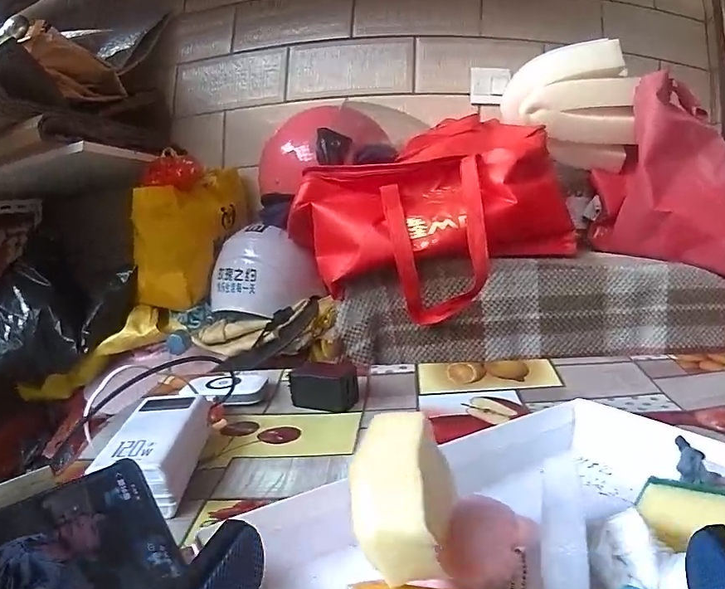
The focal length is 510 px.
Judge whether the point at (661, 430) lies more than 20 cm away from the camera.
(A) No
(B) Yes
B
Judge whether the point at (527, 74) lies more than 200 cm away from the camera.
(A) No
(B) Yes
A
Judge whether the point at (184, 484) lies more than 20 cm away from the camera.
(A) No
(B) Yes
B
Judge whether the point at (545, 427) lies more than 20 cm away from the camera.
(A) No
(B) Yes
B
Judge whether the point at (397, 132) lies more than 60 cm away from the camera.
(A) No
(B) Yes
B
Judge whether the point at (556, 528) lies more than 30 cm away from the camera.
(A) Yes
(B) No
B
